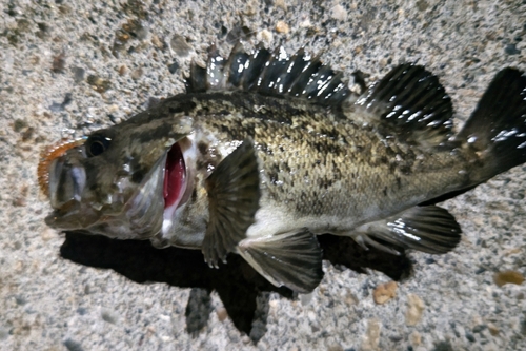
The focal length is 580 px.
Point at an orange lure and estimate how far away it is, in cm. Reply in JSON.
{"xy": [51, 157], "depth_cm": 26.7}
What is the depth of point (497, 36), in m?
0.275
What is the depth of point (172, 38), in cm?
27.7
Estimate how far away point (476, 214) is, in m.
0.273
